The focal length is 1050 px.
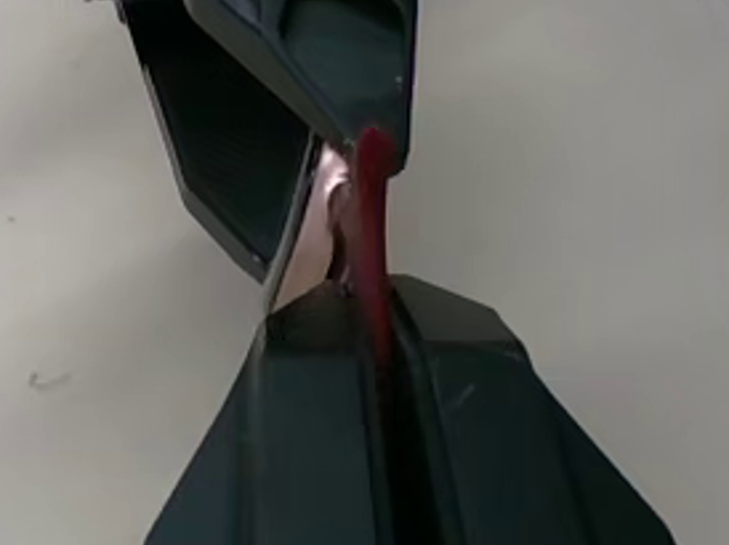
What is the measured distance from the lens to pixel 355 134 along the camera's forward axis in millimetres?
107

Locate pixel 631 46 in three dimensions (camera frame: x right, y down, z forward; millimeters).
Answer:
(61, -52, 241)

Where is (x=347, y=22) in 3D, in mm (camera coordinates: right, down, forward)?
(-2, -28, 115)

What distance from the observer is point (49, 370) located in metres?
0.247

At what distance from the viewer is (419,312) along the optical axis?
8.6cm

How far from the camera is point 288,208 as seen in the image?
147 millimetres

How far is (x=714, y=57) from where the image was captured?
23.1cm

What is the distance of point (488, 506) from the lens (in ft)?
0.218

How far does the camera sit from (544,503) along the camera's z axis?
67 millimetres

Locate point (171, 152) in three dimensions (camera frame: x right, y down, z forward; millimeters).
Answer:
(-32, -20, 171)

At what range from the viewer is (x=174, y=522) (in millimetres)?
67

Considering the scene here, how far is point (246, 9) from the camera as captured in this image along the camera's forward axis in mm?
111
